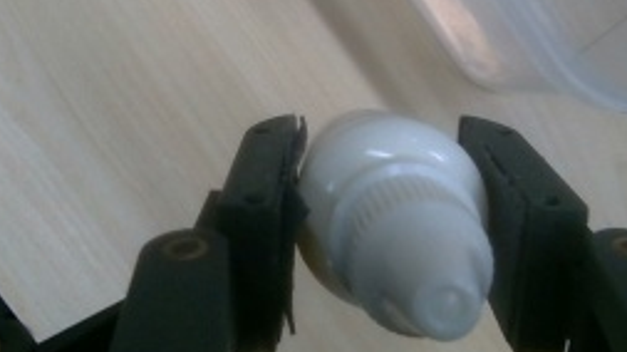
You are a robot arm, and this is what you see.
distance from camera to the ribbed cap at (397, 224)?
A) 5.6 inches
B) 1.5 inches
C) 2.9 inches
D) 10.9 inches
C

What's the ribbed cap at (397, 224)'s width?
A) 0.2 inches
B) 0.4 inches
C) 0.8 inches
C

